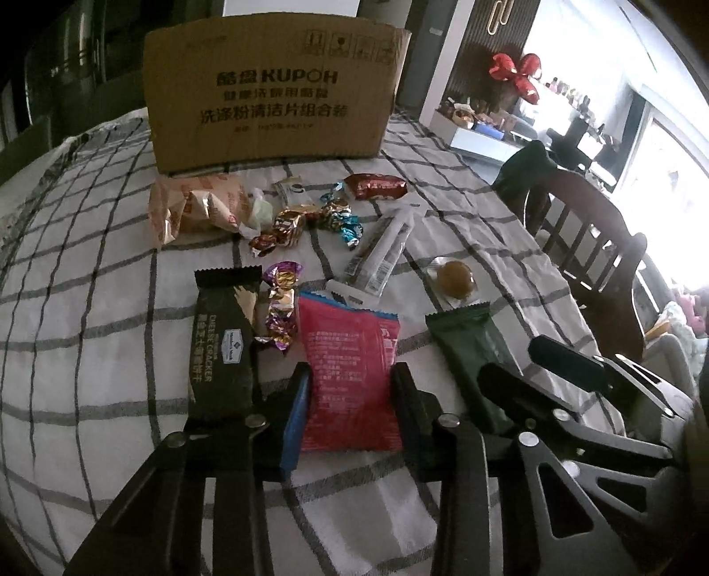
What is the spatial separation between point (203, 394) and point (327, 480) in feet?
0.223

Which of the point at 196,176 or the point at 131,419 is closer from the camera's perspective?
the point at 131,419

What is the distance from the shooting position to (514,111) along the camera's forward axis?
1.833 metres

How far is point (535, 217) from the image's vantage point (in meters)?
0.383

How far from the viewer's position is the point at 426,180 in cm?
26.4

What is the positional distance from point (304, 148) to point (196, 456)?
25.8cm

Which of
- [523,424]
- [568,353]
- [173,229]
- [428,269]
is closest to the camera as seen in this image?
[523,424]

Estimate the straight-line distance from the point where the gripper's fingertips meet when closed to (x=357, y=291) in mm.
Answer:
48

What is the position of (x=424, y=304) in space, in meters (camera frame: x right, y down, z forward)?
(0.046, 0.002, 0.168)

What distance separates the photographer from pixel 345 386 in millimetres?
110

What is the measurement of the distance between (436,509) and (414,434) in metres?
0.068

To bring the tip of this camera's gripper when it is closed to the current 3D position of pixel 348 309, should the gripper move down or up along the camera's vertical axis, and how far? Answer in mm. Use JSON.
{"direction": "up", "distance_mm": 31}

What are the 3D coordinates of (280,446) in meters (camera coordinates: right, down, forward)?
(-0.020, 0.041, 0.068)

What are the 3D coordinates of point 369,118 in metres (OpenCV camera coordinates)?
(0.017, -0.175, 0.219)

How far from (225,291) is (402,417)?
0.359 ft

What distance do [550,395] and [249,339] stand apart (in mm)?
139

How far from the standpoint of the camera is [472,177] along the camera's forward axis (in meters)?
0.294

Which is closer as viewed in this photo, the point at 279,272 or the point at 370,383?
the point at 370,383

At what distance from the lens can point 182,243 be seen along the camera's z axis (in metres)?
0.160

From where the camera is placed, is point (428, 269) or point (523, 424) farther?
point (428, 269)

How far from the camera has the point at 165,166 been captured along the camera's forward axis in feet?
0.628

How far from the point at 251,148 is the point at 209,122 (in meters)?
0.051

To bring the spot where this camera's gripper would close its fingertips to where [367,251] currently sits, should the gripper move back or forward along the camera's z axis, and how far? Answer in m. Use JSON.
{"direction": "forward", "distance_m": 0.038}

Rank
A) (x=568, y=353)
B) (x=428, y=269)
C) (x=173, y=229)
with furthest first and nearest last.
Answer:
1. (x=428, y=269)
2. (x=173, y=229)
3. (x=568, y=353)

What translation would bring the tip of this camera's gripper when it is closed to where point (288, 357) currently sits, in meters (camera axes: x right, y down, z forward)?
(-0.031, -0.007, 0.001)

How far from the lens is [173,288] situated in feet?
0.460

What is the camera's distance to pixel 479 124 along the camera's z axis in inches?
65.81
